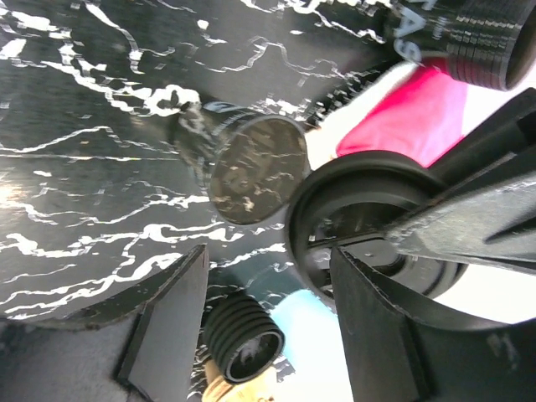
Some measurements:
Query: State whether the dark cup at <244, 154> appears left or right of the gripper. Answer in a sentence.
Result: The dark cup at <244, 154> is positioned to the gripper's left.
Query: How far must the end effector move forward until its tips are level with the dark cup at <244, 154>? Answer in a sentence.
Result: The along-axis distance from the fingertips to the dark cup at <244, 154> works out to 3.2 in.
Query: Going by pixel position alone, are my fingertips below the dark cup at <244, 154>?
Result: Yes.
